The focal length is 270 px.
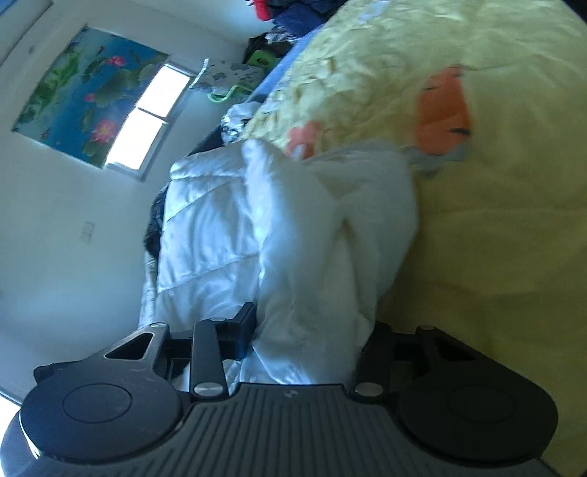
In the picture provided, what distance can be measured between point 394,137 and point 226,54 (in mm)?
2722

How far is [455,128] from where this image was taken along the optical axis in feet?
0.423

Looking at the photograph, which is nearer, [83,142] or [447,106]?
[447,106]

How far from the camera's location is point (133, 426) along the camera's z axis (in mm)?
39

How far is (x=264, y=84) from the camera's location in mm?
712

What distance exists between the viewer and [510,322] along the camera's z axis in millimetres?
79

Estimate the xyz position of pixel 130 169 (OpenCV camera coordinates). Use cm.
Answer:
(-129.5, -62.3, 189.3)

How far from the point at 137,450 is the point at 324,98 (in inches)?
13.95

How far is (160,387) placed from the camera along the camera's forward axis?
5.2cm

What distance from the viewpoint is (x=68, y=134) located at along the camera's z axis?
1567mm

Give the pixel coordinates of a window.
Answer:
(146,113)

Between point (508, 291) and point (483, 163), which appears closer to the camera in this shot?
point (508, 291)

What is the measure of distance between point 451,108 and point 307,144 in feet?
0.599

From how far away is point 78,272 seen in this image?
1.733 metres

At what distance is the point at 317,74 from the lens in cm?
35.8

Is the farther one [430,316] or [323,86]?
[323,86]

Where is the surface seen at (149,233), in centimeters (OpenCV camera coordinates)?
(-60.7, -5.2, 107.6)

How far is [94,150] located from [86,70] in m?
0.832
